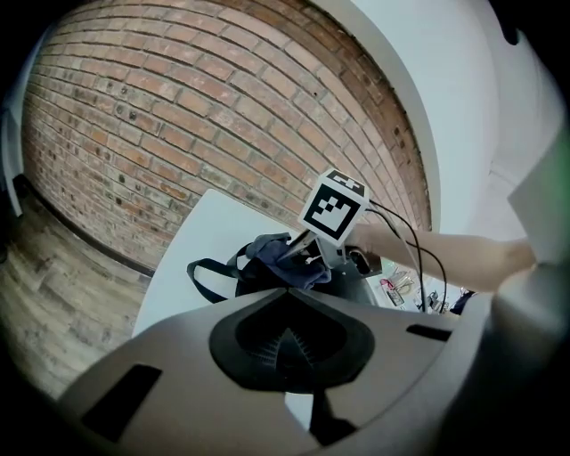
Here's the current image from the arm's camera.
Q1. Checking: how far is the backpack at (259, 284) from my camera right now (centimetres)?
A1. About 22.9 centimetres.

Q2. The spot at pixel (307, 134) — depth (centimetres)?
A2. About 38.4 centimetres from the camera.

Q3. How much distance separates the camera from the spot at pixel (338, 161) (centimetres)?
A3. Looks like 45.5 centimetres.

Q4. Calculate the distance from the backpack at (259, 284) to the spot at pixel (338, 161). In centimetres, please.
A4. Around 48.0 centimetres, point to point.

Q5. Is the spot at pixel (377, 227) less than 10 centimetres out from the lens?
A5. no

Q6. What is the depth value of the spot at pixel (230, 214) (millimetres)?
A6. I'd estimate 387 millimetres.

